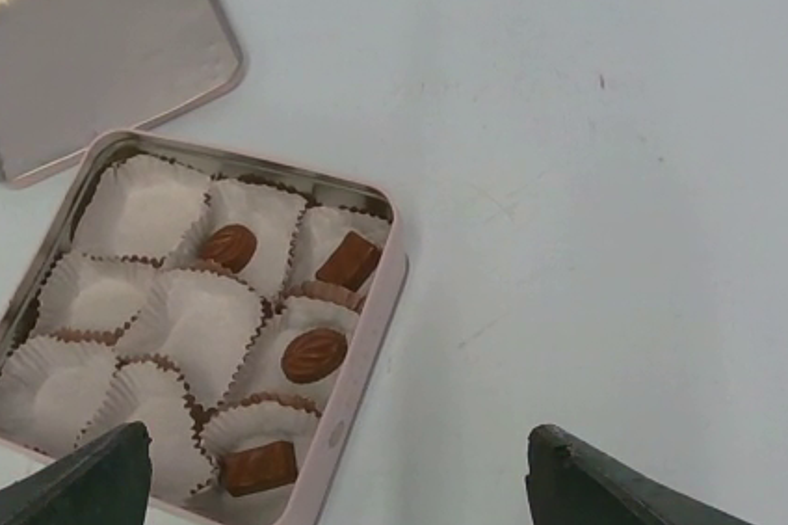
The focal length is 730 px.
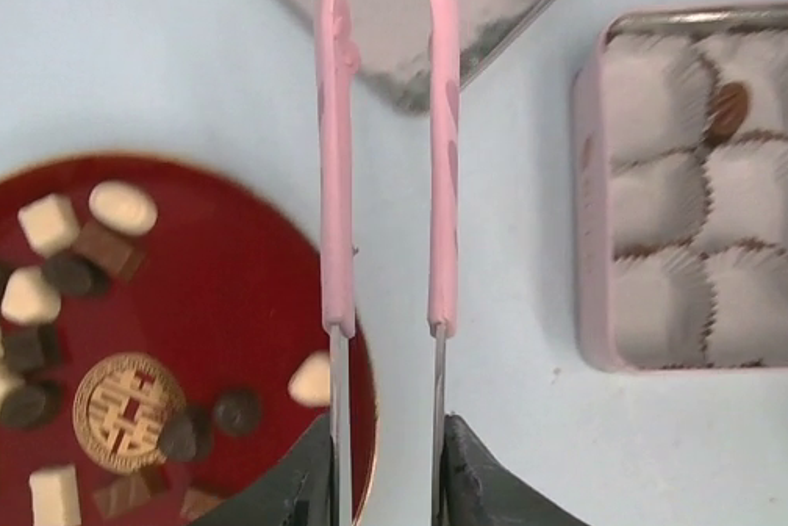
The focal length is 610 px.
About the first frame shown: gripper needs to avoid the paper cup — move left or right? right
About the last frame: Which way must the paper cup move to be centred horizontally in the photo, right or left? left
